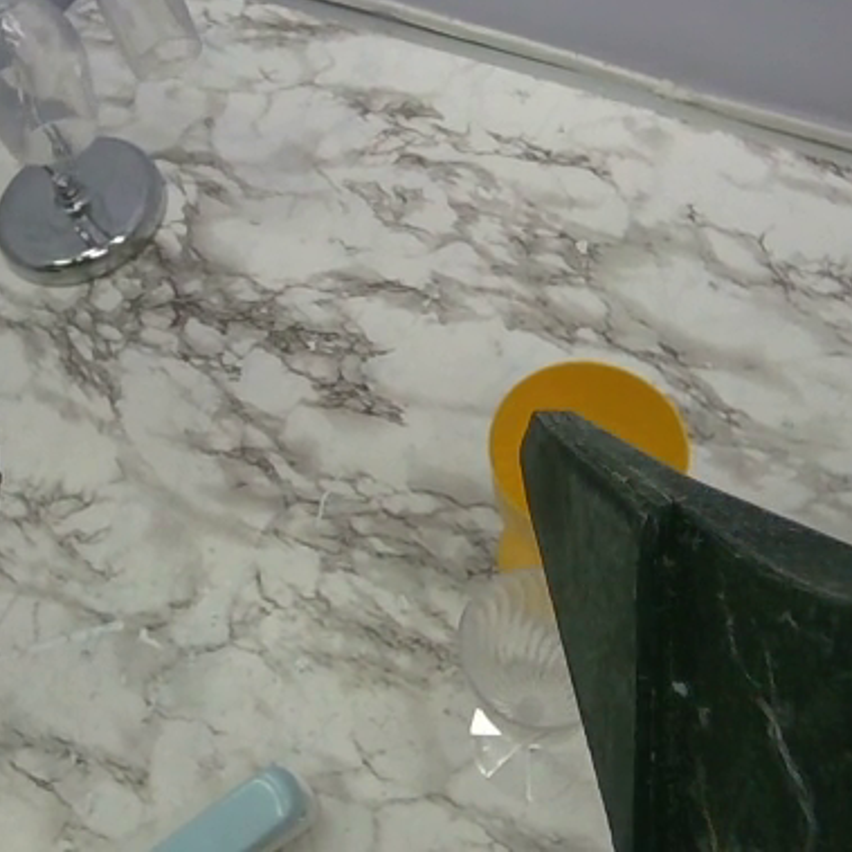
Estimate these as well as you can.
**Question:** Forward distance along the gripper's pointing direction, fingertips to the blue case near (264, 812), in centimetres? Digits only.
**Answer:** 0.5

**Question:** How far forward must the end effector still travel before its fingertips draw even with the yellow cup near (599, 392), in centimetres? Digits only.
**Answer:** 14.3

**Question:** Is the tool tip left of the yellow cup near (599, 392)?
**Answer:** Yep

